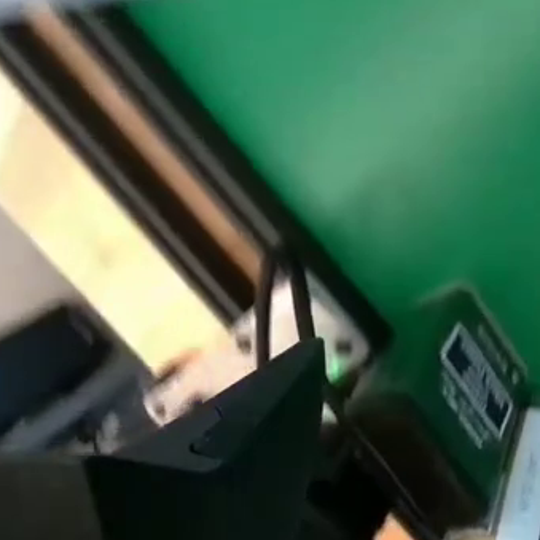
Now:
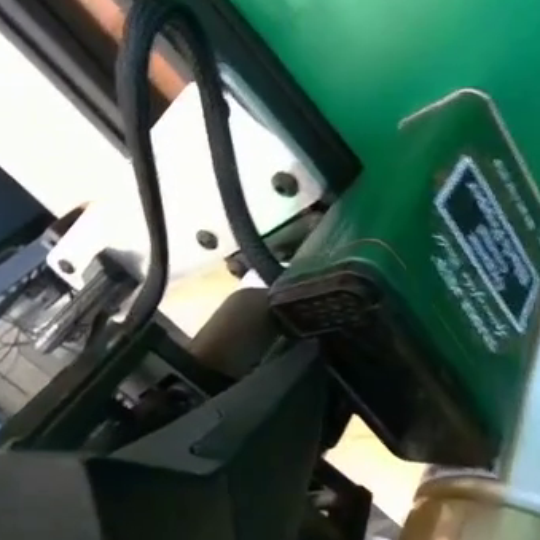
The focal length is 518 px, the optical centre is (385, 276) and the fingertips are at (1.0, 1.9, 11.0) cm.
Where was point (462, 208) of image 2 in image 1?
[458, 357]
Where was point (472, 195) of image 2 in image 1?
[464, 348]
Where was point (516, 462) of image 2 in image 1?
[502, 524]
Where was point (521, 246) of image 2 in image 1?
[498, 380]
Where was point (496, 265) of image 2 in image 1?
[480, 392]
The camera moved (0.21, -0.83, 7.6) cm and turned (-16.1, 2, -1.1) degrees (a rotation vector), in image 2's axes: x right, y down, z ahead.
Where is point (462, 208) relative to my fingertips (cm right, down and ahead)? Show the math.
Match in image 1: (458, 357)
Lens distortion: small
Corrected for the turn = (458, 357) rotated by (16.1, -2, 1.1) degrees = (439, 212)
Parallax in x = 439 - 462 = -23 px
Pixels from centre = 439 - 385 = 54 px
Depth = (focal length * move right - pixels from centre * move ahead) / parallax = (518 * 0.21 - 54 * 7.6) / (-23) = (108.78 - 410.4) / (-23) = -301.62 / (-23) = 13.1 cm
Right of the camera = (x - centre x) * depth / focal length = (462 - 385) * 13.1 / 518 = 1.9 cm
Down from the camera = (y - centre y) * depth / focal length = (208 - 276) * 13.1 / 518 = -1.7 cm
Offset = (right, down, depth) - fingertips = (1.9, -1.7, 13.1) - (1.0, 1.9, 11.0) = (0.9, -3.6, 2.1) cm
Between the fingers? no
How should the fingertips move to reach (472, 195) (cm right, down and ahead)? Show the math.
Match in image 1: (464, 348)
Lens distortion: small
Corrected for the turn = (464, 348) rotated by (16.1, -2, 1.1) degrees = (446, 203)
Parallax in x = 446 - 472 = -26 px
Pixels from centre = 446 - 385 = 61 px
Depth = (focal length * move right - pixels from centre * move ahead) / parallax = (518 * 0.21 - 61 * 7.6) / (-26) = (108.78 - 463.6) / (-26) = -354.82 / (-26) = 13.6 cm
Right of the camera = (x - centre x) * depth / focal length = (472 - 385) * 13.6 / 518 = 2.3 cm
Down from the camera = (y - centre y) * depth / focal length = (195 - 276) * 13.6 / 518 = -2.1 cm
Offset = (right, down, depth) - fingertips = (2.3, -2.1, 13.6) - (1.0, 1.9, 11.0) = (1.3, -4.0, 2.6) cm
Between the fingers? no
